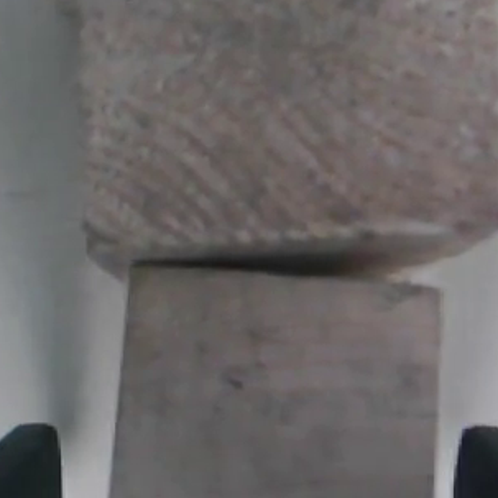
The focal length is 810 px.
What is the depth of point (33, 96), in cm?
14.0
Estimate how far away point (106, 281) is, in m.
0.136
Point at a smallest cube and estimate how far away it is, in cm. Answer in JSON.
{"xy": [272, 433], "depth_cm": 9.4}
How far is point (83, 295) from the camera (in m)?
0.136
